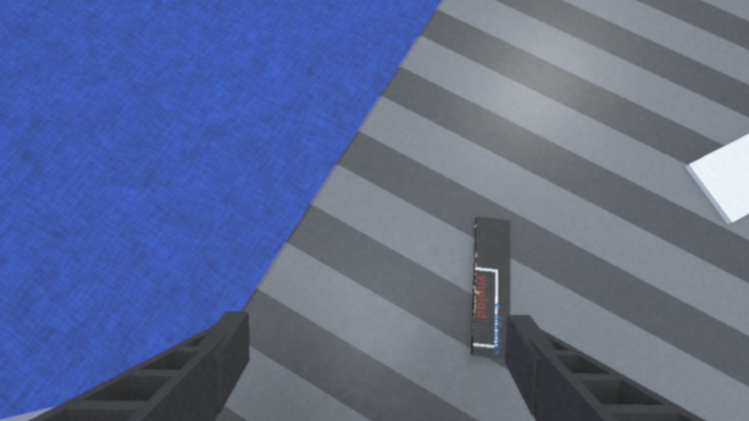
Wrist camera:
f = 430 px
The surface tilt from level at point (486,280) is 0 deg.
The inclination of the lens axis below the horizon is 75 deg.
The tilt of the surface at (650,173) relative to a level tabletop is 0 deg.
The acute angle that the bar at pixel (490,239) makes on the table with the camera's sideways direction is 84 deg.
